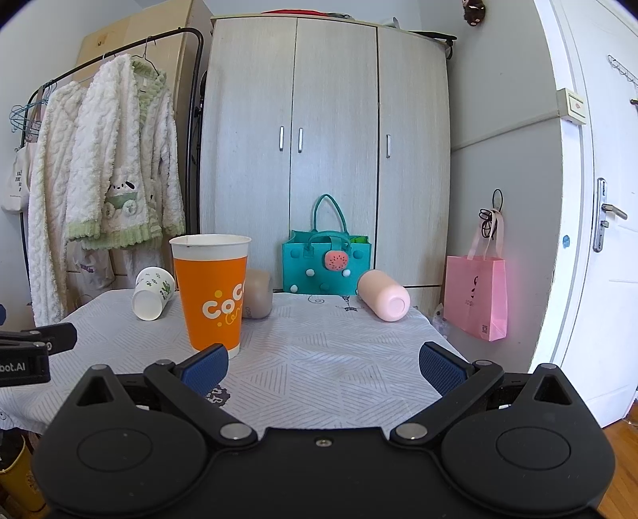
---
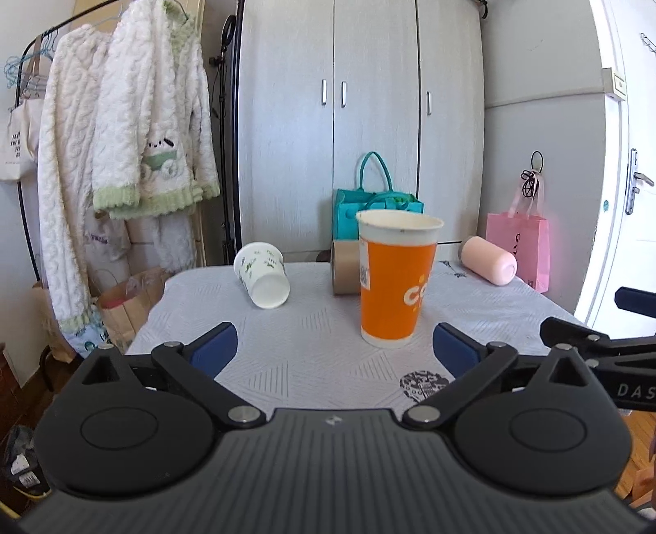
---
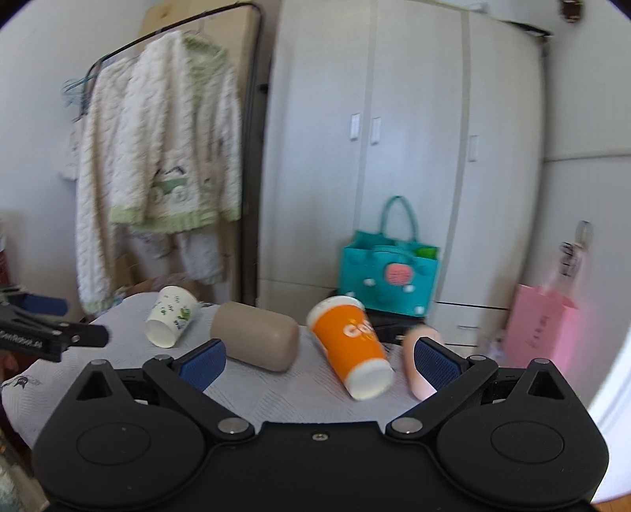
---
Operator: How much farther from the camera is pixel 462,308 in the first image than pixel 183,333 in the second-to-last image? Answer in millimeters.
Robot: 685 mm
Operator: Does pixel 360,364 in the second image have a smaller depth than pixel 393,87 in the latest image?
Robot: Yep
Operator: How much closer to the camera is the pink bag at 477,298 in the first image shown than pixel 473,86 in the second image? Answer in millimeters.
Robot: 197 mm
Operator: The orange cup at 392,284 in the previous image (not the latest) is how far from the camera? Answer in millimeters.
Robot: 284 mm
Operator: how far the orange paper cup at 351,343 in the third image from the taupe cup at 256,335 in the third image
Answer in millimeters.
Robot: 118 mm
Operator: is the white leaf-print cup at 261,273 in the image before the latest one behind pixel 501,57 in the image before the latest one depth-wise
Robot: Nope
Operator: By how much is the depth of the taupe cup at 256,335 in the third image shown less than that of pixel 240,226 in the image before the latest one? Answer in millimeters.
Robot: 709 mm
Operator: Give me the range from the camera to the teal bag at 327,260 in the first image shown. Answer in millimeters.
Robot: 956 mm
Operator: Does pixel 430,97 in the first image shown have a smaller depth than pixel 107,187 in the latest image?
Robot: Nope
